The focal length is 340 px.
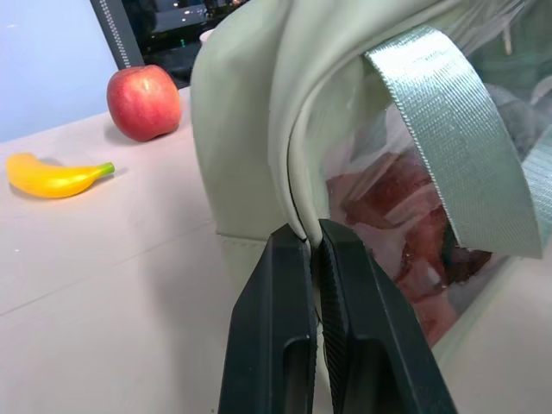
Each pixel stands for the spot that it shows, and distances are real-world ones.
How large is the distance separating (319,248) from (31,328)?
0.223 metres

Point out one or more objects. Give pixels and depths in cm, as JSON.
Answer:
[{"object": "red apple", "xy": [144, 101], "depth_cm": 39.8}]

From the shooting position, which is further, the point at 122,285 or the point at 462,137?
the point at 122,285

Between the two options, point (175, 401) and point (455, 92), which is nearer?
point (455, 92)

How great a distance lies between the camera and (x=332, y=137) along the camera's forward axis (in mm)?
95

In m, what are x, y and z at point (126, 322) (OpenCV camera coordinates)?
(-0.091, 0.069, 0.205)

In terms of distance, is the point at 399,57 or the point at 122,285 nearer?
the point at 399,57

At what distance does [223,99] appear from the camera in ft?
0.378

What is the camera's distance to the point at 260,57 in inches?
4.07

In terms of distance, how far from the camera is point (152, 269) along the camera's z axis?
0.239 m

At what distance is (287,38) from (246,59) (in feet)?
0.068

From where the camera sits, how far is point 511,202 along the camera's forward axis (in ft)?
0.315

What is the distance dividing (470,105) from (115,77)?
0.417 metres

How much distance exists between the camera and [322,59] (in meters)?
0.083

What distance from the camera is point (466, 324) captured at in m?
0.165

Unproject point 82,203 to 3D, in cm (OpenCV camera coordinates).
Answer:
(-19.0, -0.6, 33.1)

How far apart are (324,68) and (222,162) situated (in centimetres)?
5.3

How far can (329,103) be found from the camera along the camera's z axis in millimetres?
90
